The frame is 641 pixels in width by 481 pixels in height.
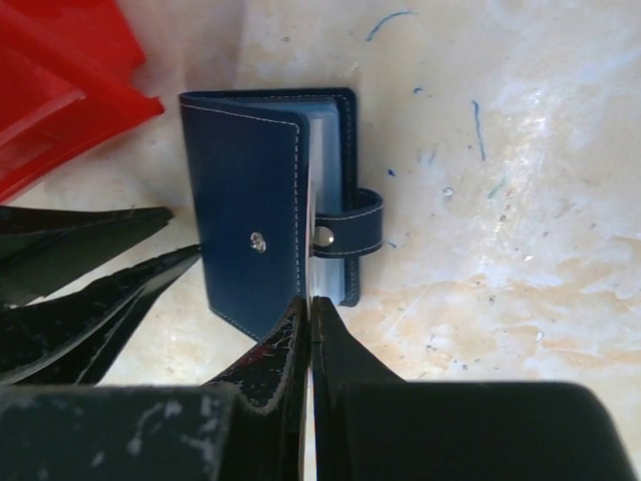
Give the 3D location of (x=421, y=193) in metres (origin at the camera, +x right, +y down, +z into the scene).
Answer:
(0.044, -0.020, 0.189)

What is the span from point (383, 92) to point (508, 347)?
0.445ft

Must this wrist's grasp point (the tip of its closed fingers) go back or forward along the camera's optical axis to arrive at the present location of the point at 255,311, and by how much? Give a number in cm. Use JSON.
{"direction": "forward", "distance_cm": 4.7}

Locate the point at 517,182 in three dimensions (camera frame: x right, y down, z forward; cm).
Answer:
(8.1, -2.4, 17.8)

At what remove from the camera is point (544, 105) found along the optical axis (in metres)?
0.163

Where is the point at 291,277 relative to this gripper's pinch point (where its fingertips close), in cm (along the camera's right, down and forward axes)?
(-0.9, -0.7, 2.1)

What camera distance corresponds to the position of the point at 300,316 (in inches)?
4.78

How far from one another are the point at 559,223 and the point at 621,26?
7.5 centimetres

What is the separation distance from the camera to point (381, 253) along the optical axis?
20.5 cm

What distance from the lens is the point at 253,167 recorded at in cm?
16.3

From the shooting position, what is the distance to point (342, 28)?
168 millimetres

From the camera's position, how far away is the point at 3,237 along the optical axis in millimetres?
145

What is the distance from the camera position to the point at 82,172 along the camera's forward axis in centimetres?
22.4

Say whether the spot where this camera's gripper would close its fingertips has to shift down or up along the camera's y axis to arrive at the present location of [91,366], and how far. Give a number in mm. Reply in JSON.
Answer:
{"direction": "down", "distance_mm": 31}

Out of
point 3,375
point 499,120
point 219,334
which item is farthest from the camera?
point 219,334

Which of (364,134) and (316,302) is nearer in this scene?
(316,302)

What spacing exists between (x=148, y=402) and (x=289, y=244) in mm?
132

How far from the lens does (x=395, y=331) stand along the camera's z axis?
222 mm

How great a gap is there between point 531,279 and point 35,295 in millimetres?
224

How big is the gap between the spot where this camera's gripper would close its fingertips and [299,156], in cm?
5.0

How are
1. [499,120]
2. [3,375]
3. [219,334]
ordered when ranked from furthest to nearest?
[219,334]
[499,120]
[3,375]

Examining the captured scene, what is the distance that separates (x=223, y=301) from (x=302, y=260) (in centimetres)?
6.8

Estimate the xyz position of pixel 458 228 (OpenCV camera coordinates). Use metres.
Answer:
(0.061, -0.005, 0.192)

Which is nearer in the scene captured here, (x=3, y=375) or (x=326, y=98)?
(x=3, y=375)

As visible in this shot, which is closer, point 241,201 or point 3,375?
point 3,375

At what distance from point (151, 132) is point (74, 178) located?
56 mm

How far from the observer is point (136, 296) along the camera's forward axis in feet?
0.582
